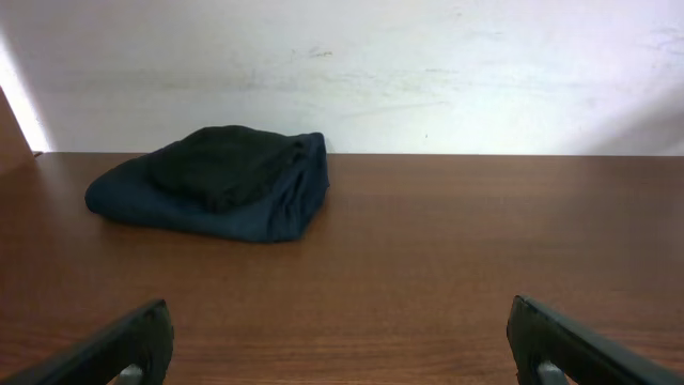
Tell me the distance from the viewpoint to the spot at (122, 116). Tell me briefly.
Estimated at 603 mm.
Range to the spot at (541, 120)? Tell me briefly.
Somewhere near 591 mm.
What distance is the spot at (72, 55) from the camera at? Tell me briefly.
I'd say 557 mm.
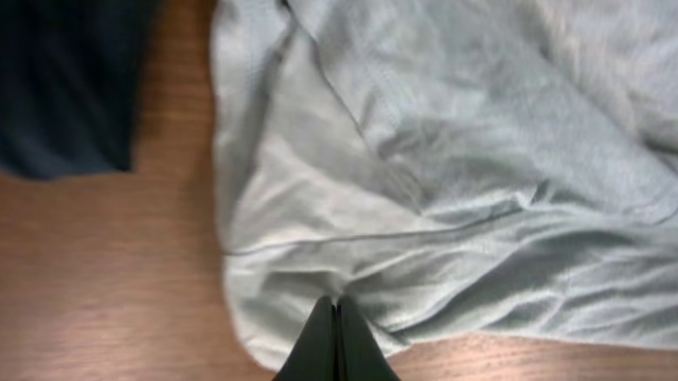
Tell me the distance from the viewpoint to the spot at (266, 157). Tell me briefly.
Estimated at 150 mm.
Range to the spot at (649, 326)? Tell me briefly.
Somewhere near 198 mm.
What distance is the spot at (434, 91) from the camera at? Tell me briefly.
I'd say 150 mm.
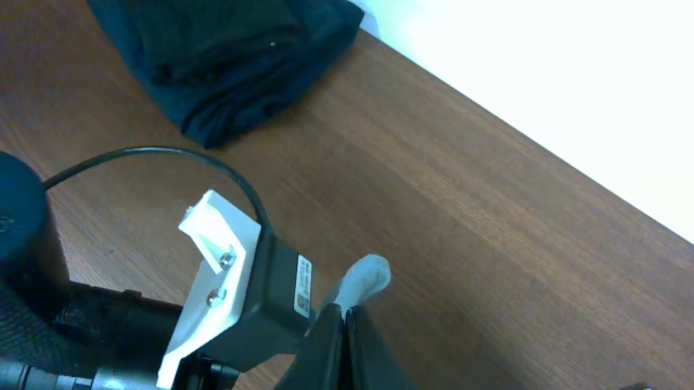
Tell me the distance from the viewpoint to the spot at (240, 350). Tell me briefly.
Estimated at 148 mm.
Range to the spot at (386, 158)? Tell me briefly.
Somewhere near 407 mm.
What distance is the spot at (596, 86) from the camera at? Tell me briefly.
I'd say 332 mm.
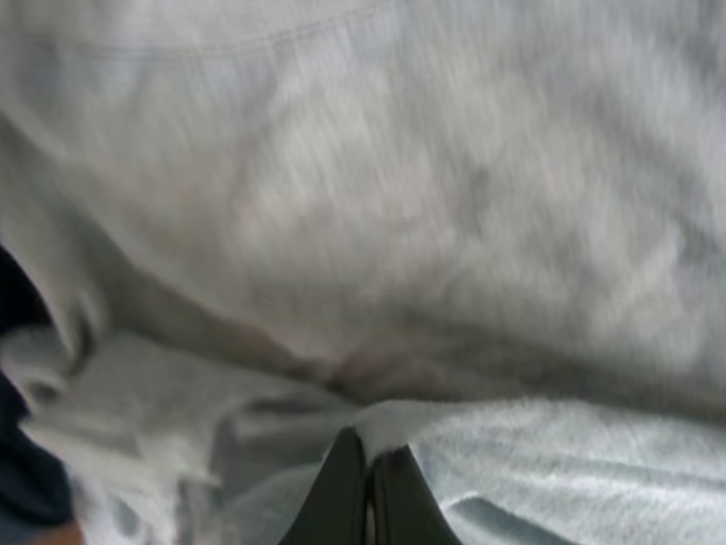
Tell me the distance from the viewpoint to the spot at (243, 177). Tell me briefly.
Estimated at 130 mm.
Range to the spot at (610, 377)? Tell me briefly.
Somewhere near 117 mm.
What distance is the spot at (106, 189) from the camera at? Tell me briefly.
I'd say 137 mm.
